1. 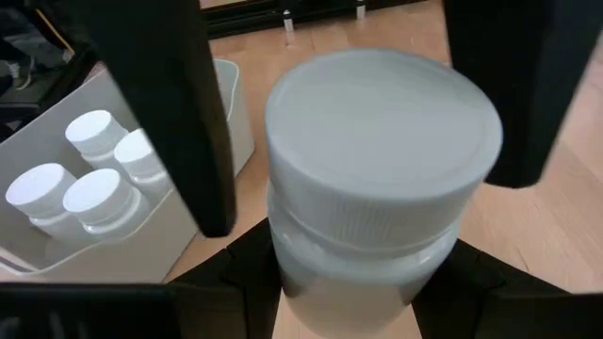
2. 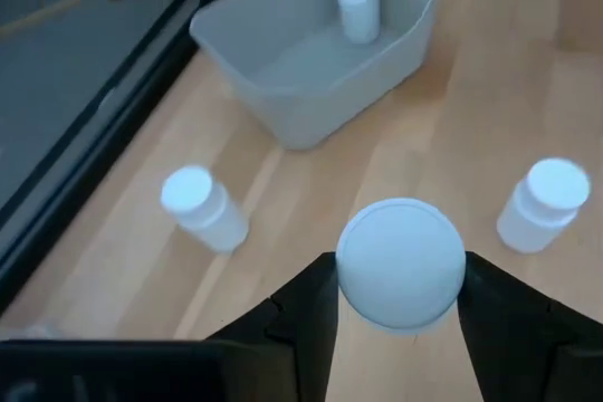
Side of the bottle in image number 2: right.
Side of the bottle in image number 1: left.
